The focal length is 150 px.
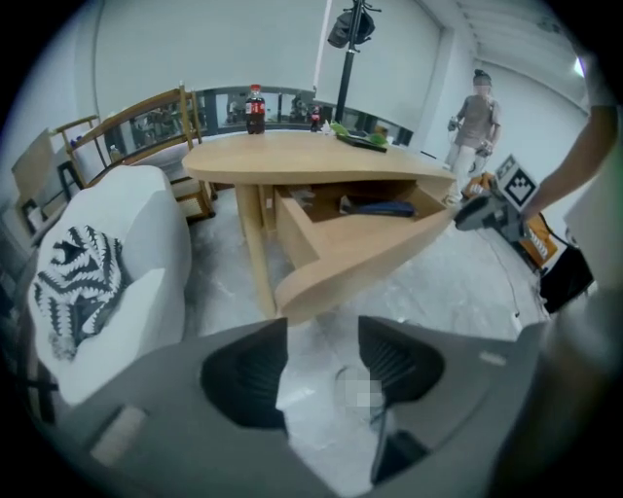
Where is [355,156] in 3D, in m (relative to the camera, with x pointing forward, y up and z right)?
(0.244, 0.160, 0.068)

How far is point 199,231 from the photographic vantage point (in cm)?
63.1

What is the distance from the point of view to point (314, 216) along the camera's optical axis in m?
0.26

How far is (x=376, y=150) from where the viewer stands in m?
0.36

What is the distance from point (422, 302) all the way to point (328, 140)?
69.9cm

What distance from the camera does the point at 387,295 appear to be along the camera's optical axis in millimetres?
528

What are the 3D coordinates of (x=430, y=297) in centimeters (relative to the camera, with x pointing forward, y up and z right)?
(53.7, -24.4, 49.9)

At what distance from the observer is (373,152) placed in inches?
12.92

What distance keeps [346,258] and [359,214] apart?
0.19 meters

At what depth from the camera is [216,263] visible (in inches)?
20.69

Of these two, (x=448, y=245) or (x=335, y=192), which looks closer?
(x=335, y=192)

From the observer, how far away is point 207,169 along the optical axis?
132 mm

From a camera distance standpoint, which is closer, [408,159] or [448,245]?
[408,159]

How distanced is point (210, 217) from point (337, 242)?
0.82 meters

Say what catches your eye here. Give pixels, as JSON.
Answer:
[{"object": "cola bottle", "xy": [256, 106]}, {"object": "person", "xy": [476, 117]}]

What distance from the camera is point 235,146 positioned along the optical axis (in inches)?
9.00

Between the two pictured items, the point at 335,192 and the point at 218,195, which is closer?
the point at 335,192

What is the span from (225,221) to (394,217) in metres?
0.79
